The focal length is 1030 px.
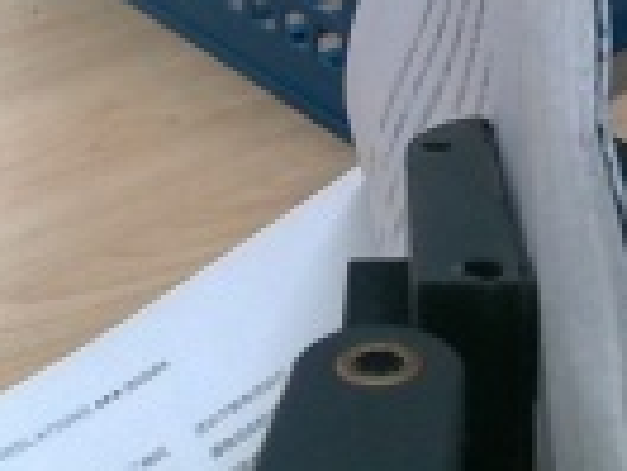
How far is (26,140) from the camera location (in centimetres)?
34.8

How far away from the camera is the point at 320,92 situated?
35.0 centimetres

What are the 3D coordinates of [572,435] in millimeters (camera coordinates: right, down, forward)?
(20, 15, 77)

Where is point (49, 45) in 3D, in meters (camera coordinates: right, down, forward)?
(-0.096, -0.071, 0.399)

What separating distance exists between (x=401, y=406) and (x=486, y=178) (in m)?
0.035

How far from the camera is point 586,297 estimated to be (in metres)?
0.077

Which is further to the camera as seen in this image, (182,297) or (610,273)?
(182,297)

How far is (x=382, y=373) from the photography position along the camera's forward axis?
3.00 inches

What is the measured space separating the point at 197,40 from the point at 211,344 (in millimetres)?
173

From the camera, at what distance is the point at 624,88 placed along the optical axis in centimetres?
37.9

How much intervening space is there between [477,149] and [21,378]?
0.608 feet

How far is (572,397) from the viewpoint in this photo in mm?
77

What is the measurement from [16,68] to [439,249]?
326 millimetres

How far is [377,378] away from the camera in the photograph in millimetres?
75

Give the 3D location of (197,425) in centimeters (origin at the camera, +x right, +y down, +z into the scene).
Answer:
(-2.6, 4.4, 24.5)

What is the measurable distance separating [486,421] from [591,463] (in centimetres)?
1.2

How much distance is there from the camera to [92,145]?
345mm

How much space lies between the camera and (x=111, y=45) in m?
0.400

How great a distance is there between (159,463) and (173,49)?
202 mm
